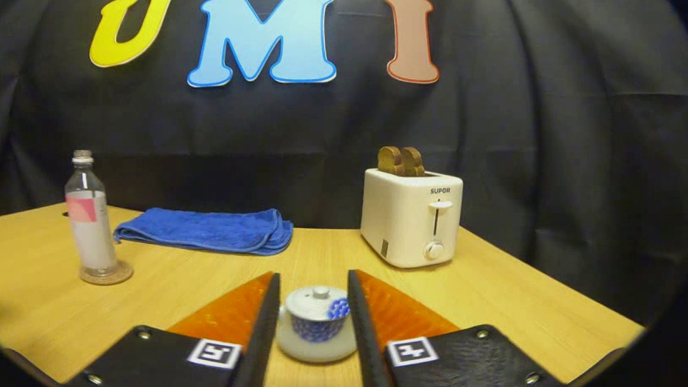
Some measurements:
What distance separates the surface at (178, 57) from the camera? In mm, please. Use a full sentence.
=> In camera coordinates, the surface at (178, 57) has a depth of 469 millimeters.
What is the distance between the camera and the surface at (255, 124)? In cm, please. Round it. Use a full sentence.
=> The camera is separated from the surface at (255, 124) by 54 centimeters.
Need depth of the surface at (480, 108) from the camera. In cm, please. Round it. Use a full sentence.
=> Along the camera's viewing axis, the surface at (480, 108) is 61 centimeters out.
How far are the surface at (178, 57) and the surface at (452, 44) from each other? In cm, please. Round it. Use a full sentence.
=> The segment joining the surface at (178, 57) and the surface at (452, 44) has a length of 72 centimeters.
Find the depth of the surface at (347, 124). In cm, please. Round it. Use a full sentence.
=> The camera is separated from the surface at (347, 124) by 58 centimeters.
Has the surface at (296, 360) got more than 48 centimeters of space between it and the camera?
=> no
